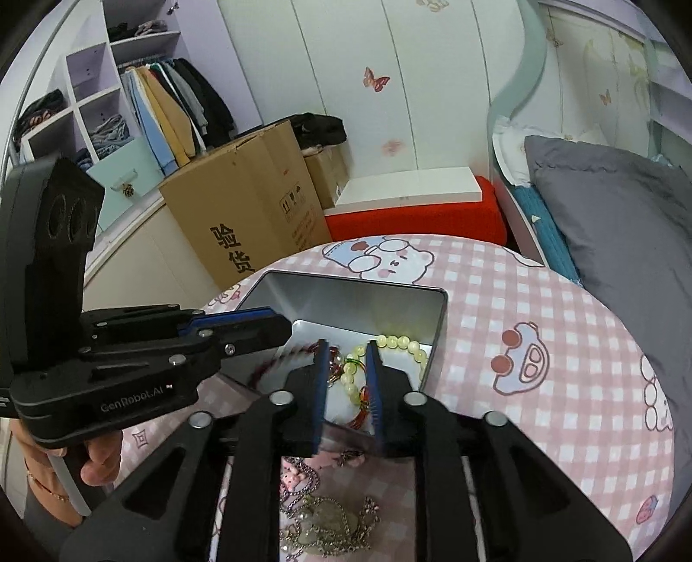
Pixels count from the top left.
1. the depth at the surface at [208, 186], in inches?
The camera is separated from the surface at [208, 186] by 27.7in.
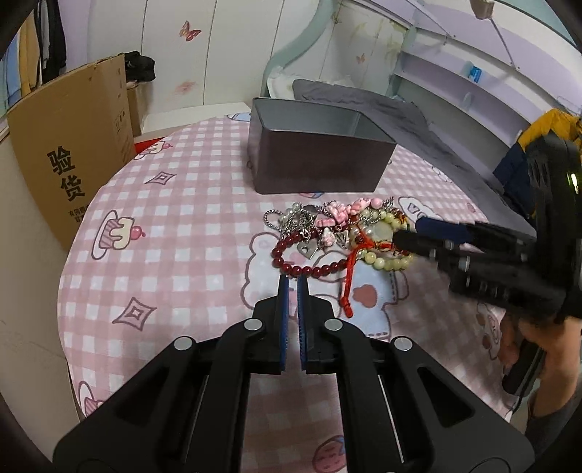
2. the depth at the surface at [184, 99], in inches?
The camera is separated from the surface at [184, 99] by 42.5in.
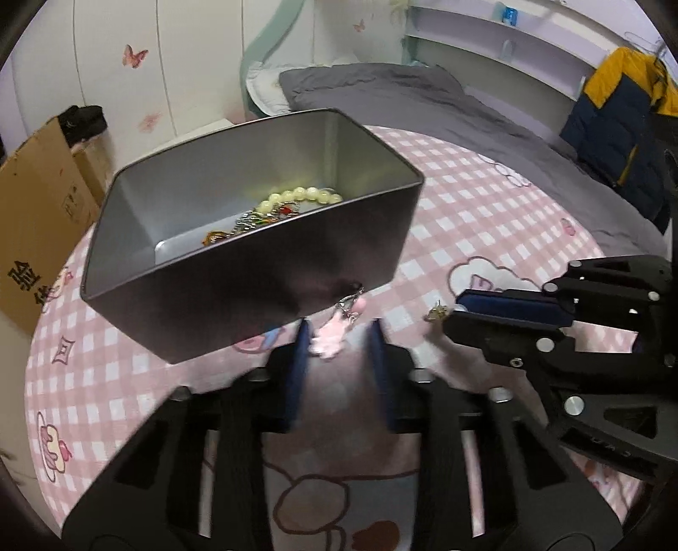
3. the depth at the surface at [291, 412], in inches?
The camera is separated from the surface at [291, 412] by 2.7in.
